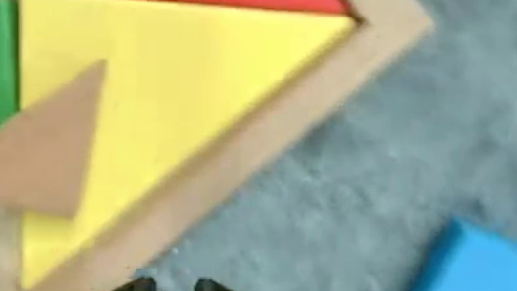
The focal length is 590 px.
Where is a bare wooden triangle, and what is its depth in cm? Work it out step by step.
Position in the image: (29, 151)
Edge pixels: (8, 120), (65, 217)
Size in the image = √((65 − 8)² + (217 − 120)²) = 113 px
Real size ≈ 2.3 cm
Distance = focal length × real size ÷ size in the image = 590 × 2.3 ÷ 113 = 12.0 cm
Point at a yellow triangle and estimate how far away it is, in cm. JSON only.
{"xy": [178, 68], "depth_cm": 12.4}
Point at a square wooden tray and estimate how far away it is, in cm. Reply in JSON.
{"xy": [388, 34], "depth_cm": 12.2}
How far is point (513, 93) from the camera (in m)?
0.134
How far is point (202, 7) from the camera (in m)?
0.121
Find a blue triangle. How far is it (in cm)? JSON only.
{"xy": [487, 278], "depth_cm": 13.7}
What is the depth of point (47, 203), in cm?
12.4
